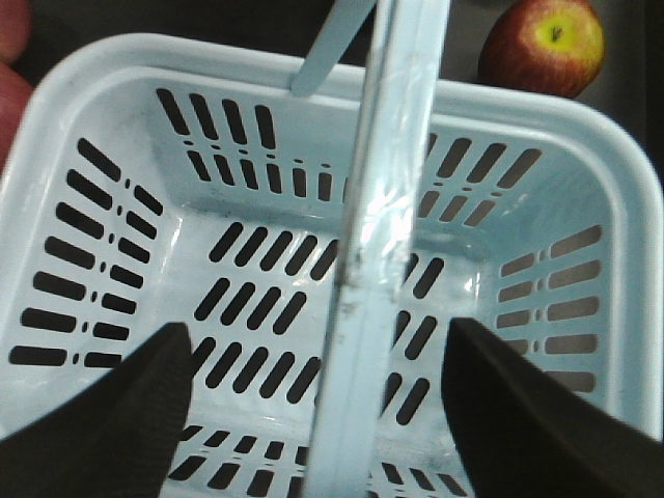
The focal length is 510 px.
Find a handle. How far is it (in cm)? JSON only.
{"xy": [409, 31], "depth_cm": 11.3}
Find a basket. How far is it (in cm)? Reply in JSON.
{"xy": [176, 189], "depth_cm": 33.1}
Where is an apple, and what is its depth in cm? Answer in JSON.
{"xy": [543, 47], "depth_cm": 32.6}
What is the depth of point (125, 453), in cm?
7.9
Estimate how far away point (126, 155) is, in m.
0.277
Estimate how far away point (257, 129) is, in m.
0.262
